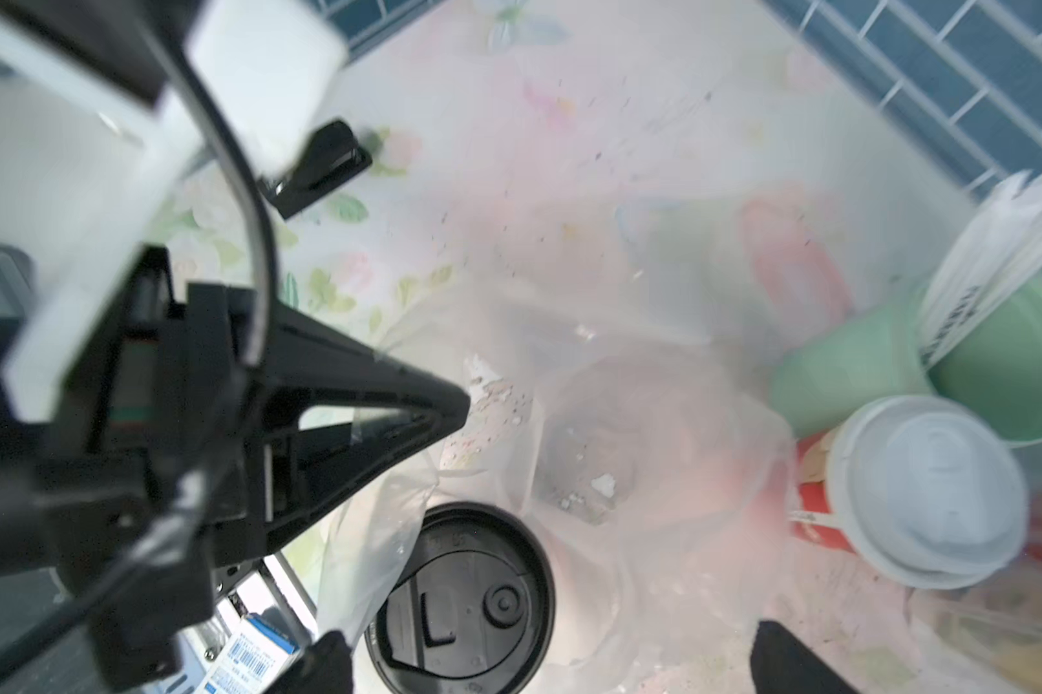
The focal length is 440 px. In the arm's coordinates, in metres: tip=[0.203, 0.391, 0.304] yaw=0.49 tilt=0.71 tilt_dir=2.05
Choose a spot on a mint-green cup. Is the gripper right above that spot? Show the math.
Mint-green cup: at (1020, 369)
Where the gripper would land: (541, 575)
Offset right in the picture ≈ 0.313 m
Offset up in the picture ≈ 0.115 m
Picture right, in the arm's axes = (cos(yaw), sin(yaw)) = (cos(0.49), sin(0.49)) = (0.882, 0.471)
Picture up, in the arm's axes = (-sin(yaw), cos(yaw)) = (-0.471, 0.882)
Move = offset right × picture right + offset up × picture up = 0.313 × (0.882, 0.471) + 0.115 × (-0.471, 0.882) = (0.222, 0.249) m
Target = tip + move = (0.203, 0.391) + (0.222, 0.249) = (0.425, 0.640) m
Length of the move = √(0.222² + 0.249²) = 0.334 m
Lined up (within 0.02 m)? 0.334 ≥ 0.02, so no
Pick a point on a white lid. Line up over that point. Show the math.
White lid: at (929, 473)
Where the gripper would land: (541, 575)
Offset right in the picture ≈ 0.190 m
Offset up in the picture ≈ 0.046 m
Picture right, in the arm's axes = (cos(yaw), sin(yaw)) = (cos(0.49), sin(0.49)) = (0.882, 0.471)
Picture up, in the arm's axes = (-sin(yaw), cos(yaw)) = (-0.471, 0.882)
Move = offset right × picture right + offset up × picture up = 0.190 × (0.882, 0.471) + 0.046 × (-0.471, 0.882) = (0.146, 0.130) m
Target = tip + move = (0.203, 0.391) + (0.146, 0.130) = (0.349, 0.521) m
Length of the move = √(0.146² + 0.130²) = 0.195 m
Already lined up (within 0.02 m)? 0.195 ≥ 0.02, so no
